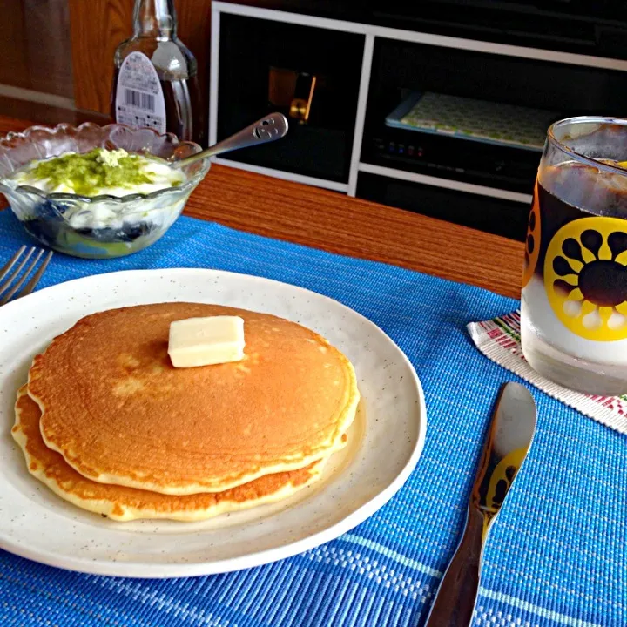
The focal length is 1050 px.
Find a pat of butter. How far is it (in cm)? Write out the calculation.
Pixel: (205, 340)
Edge pixels: (168, 347), (243, 335)
Span in the image = sqrt((243 - 168)**2 + (347 - 335)**2) = 76 px
True span ~ 3.3 cm
Depth = focal length * true span / span in the image = 1050 * 3.3 / 76 = 45.6 cm
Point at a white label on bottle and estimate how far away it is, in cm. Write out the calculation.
Pixel: (140, 94)
Edge pixels: (131, 52), (145, 125)
Span in the image = sqrt((145 - 131)**2 + (125 - 52)**2) = 74 px
True span ~ 6.0 cm
Depth = focal length * true span / span in the image = 1050 * 6.0 / 74 = 85.1 cm
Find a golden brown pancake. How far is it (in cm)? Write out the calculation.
Pixel: (190, 407)
Edge pixels: (30, 394), (354, 405)
Span in the image = sqrt((354 - 30)**2 + (405 - 394)**2) = 324 px
True span ~ 13.7 cm
Depth = focal length * true span / span in the image = 1050 * 13.7 / 324 = 44.4 cm
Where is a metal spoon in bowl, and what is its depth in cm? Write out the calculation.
Pixel: (243, 138)
Edge pixels: (172, 166), (286, 121)
Span in the image = sqrt((286 - 172)**2 + (166 - 121)**2) = 123 px
True span ~ 7.4 cm
Depth = focal length * true span / span in the image = 1050 * 7.4 / 123 = 63.2 cm
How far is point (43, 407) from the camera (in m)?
0.44
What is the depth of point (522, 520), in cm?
44.5
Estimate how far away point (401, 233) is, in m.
0.66
